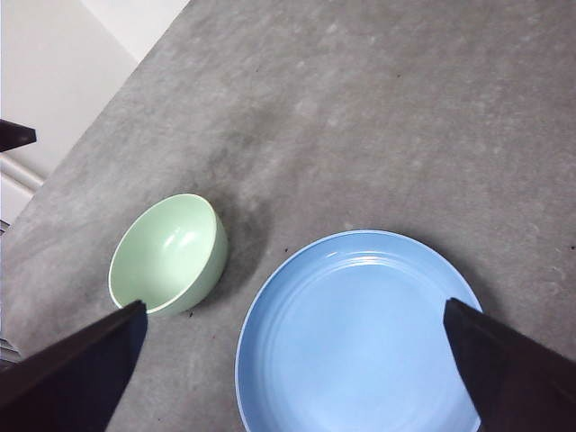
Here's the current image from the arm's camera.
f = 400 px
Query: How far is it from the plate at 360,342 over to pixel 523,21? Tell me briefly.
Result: About 373 mm, straight-line.
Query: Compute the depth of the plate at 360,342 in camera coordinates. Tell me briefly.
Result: Depth: 328 mm.
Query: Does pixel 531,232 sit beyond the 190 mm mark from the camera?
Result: Yes
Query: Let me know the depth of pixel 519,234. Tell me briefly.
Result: 320 mm from the camera.
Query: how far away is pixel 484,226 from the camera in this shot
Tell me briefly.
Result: Around 336 mm.
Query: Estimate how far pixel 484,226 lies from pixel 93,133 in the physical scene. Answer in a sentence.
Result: My estimate is 694 mm.
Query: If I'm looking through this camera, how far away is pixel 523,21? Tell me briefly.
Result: 427 mm, roughly.
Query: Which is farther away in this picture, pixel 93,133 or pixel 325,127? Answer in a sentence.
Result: Pixel 93,133 is farther.
